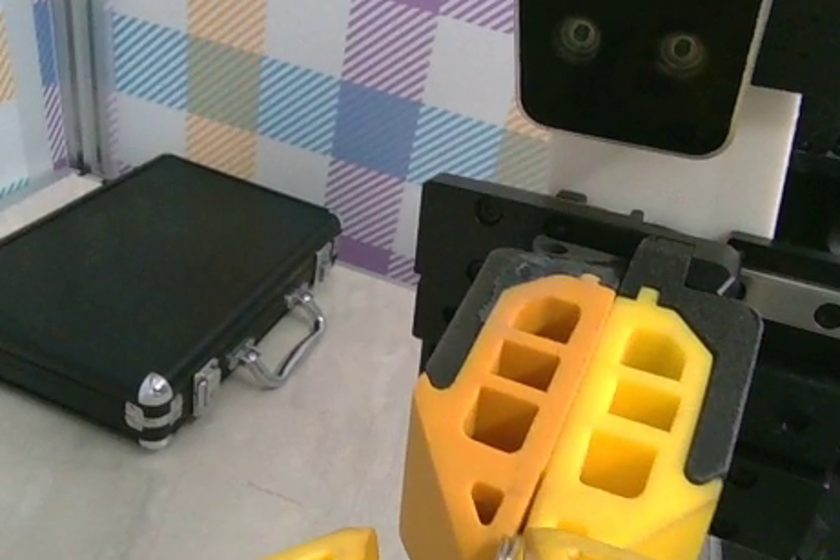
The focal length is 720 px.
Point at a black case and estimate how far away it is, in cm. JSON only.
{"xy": [117, 309], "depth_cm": 51.9}
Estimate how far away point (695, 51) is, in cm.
12.2
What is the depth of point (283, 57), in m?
0.74
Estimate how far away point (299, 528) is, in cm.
47.8
